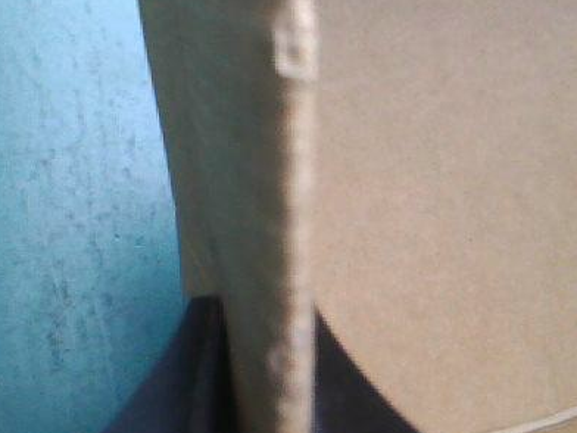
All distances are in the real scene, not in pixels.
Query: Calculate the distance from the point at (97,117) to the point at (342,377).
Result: They're about 25.9 cm apart.
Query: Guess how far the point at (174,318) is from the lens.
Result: The point at (174,318) sits about 31.1 cm away.
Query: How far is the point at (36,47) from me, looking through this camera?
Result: That's 32.5 cm.
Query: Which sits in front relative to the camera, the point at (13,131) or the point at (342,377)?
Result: The point at (342,377), by the look of it.
